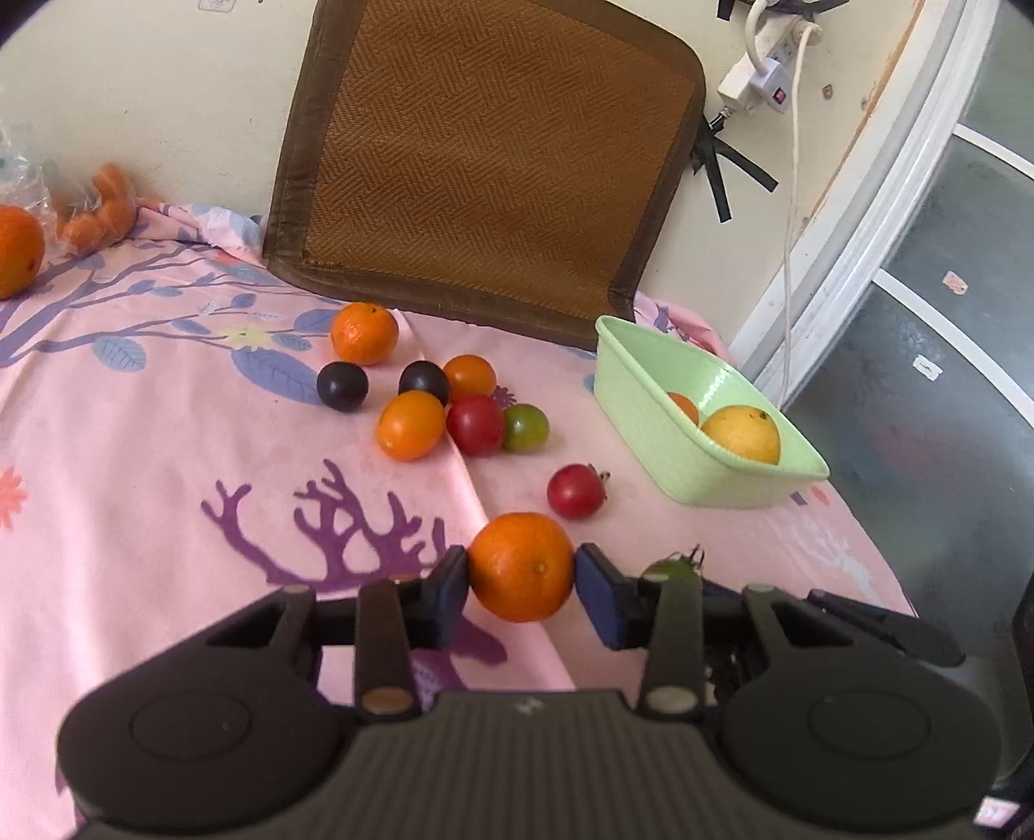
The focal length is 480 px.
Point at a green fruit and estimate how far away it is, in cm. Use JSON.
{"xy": [525, 421], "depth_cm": 25.1}
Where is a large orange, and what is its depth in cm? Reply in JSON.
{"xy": [522, 555], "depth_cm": 14.1}
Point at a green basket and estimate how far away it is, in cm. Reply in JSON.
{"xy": [695, 462], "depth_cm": 26.5}
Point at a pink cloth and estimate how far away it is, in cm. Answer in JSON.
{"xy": [178, 473], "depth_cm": 15.2}
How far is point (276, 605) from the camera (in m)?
0.087
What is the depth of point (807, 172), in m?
0.502
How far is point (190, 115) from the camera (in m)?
0.253
